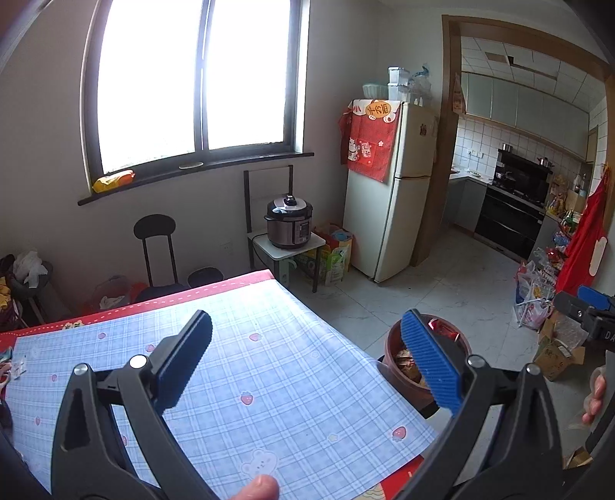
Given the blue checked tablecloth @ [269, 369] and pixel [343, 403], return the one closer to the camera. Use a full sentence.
The nearer to the camera, of the blue checked tablecloth @ [269, 369] and pixel [343, 403], is pixel [343, 403].
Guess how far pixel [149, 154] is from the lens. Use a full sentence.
Pixel [149, 154] sits 109.2 cm from the camera.
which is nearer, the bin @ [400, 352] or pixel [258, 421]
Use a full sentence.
Out of the bin @ [400, 352] and pixel [258, 421], closest to the camera is pixel [258, 421].
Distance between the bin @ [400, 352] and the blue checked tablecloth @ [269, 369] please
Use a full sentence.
The segment joining the bin @ [400, 352] and the blue checked tablecloth @ [269, 369] has a length of 34.3 cm.
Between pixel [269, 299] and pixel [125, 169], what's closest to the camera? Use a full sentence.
Pixel [269, 299] and pixel [125, 169] differ in depth, and the closer of them is pixel [269, 299].
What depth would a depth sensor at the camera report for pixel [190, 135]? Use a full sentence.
By my estimate, pixel [190, 135] is 121.3 cm from the camera.
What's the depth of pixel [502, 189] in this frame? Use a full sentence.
Along the camera's viewing axis, pixel [502, 189] is 217.3 cm out.
